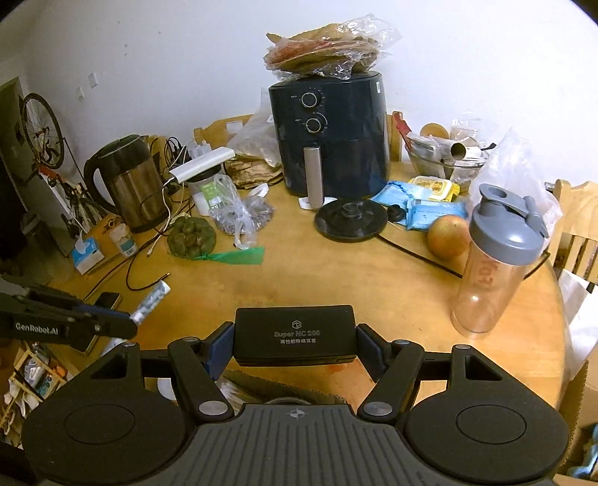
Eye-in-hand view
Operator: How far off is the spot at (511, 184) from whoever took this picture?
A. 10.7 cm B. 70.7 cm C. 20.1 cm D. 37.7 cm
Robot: D
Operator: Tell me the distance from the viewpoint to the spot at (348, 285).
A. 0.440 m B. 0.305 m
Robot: A
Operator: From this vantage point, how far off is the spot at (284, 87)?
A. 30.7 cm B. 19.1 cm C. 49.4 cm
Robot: C
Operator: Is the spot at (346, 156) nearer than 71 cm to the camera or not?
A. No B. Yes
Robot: B
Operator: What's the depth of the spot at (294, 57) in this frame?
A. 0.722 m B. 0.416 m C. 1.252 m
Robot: B
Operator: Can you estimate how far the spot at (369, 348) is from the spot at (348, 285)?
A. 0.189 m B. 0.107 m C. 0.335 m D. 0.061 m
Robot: C
